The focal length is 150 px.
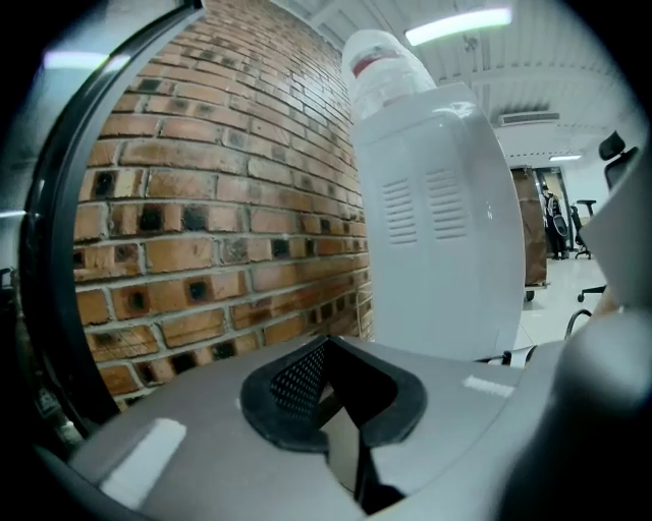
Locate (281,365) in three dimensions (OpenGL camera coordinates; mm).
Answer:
(-21, -53, -66)

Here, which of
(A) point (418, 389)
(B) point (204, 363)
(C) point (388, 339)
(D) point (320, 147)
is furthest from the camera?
(D) point (320, 147)

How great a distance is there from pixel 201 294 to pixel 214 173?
0.720 ft

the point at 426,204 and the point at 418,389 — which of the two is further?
the point at 426,204

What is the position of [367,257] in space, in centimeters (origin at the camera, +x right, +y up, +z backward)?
(17.8, 0.5, -62.1)

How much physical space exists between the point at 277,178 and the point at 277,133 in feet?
0.46

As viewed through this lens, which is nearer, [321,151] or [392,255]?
[392,255]

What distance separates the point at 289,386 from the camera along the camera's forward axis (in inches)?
2.54

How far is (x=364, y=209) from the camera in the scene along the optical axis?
0.994ft

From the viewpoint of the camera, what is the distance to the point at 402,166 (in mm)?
239

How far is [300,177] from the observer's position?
0.38 meters

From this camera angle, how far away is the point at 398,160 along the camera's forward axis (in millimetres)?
241

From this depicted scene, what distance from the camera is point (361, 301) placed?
56.5 cm

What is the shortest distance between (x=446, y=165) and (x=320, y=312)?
42.8cm

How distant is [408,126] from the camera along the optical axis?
214 millimetres

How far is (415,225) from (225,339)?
0.39m

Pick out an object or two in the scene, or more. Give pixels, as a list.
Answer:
- bottle [383,61]

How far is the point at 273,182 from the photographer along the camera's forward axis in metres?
0.32
